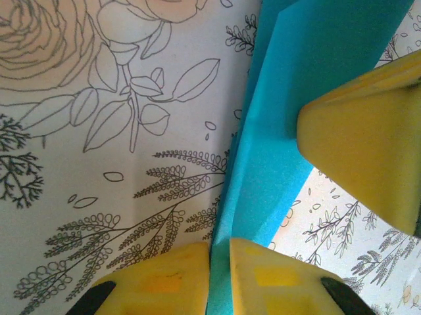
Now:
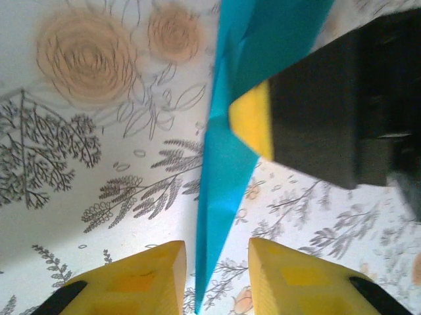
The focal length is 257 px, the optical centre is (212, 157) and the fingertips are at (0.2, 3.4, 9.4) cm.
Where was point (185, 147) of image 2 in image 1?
[189, 160]
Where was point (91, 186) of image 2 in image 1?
[29, 239]
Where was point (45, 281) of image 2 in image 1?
out of view
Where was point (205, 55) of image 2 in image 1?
[221, 7]
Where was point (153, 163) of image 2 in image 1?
[138, 190]
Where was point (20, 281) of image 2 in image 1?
out of view
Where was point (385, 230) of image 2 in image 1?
out of view
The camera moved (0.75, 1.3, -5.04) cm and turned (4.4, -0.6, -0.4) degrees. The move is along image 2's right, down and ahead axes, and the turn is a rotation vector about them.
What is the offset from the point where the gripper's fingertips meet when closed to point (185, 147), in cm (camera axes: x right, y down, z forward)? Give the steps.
Same point in image 1: (189, 160)
Lens distortion: small
Without the rotation = (189, 160) rotated by (-4.4, 0.6, 0.4) degrees = (192, 180)
Disparity in y = 180 - 147 = 33 px
Pixels from centre = 180 - 157 = 23 px
Depth = (focal length · move down - pixels from centre · move ahead) / disparity = (257 · 1.3 - 23 · (-5.04)) / 33 = (334.1 - (-115.92)) / 33 = 450.02 / 33 = 13.6 cm
Right of the camera = (x - centre x) · depth / focal length = (185 - 212) · 13.6 / 257 = -1.4 cm
Down from the camera = (y - centre y) · depth / focal length = (147 - 157) · 13.6 / 257 = -0.5 cm
From the fingertips = (right, down, depth) - fingertips = (-1.4, -0.5, 13.6) - (0.2, 3.4, 9.4) = (-1.6, -3.9, 4.2) cm
Is that point where the fingertips would close? no
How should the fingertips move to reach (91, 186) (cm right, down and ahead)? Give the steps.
Same point in image 1: (29, 239)
Lens distortion: small
Without the rotation = (29, 239) rotated by (-4.4, 0.6, 0.4) degrees = (27, 259)
Disparity in y = 259 - 186 = 73 px
Pixels from centre = 259 - 157 = 102 px
Depth = (focal length · move down - pixels from centre · move ahead) / disparity = (257 · 1.3 - 102 · (-5.04)) / 73 = (334.1 - (-514.08)) / 73 = 848.18 / 73 = 11.6 cm
Right of the camera = (x - centre x) · depth / focal length = (91 - 212) · 11.6 / 257 = -5.5 cm
Down from the camera = (y - centre y) · depth / focal length = (186 - 157) · 11.6 / 257 = 1.3 cm
From the fingertips = (right, down, depth) - fingertips = (-5.5, 1.3, 11.6) - (0.2, 3.4, 9.4) = (-5.7, -2.1, 2.2) cm
Is that point where the fingertips would close? no
